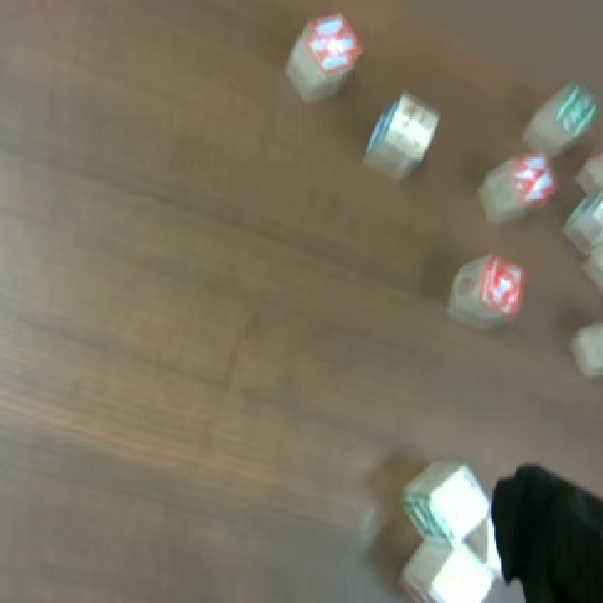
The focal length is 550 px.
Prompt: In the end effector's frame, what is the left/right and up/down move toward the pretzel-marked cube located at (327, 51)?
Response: 5.2 centimeters right, 6.4 centimeters up.

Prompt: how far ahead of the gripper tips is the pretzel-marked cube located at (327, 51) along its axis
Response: 32.3 centimeters.

